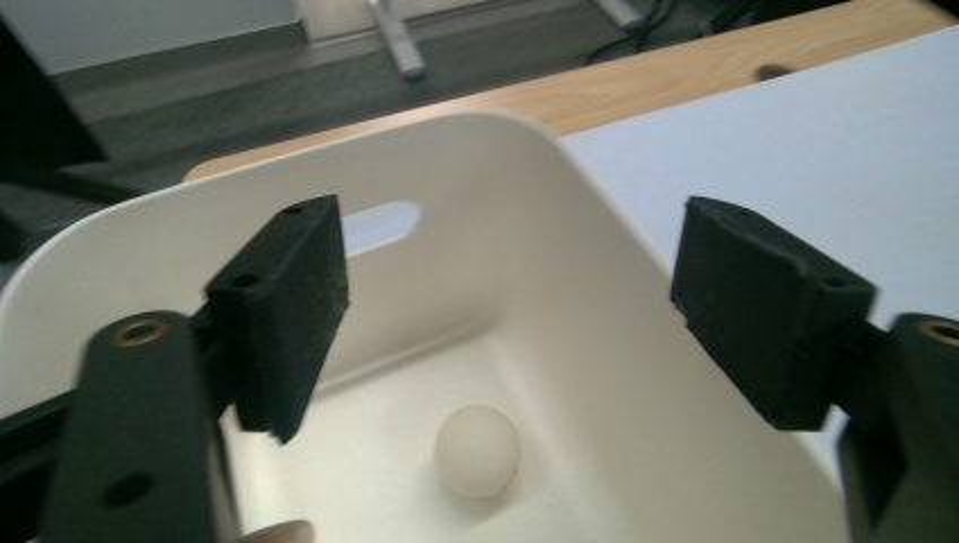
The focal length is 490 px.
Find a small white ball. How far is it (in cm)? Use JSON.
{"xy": [478, 437], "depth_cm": 24.4}
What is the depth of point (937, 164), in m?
0.389
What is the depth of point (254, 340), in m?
0.075
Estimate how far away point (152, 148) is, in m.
1.385
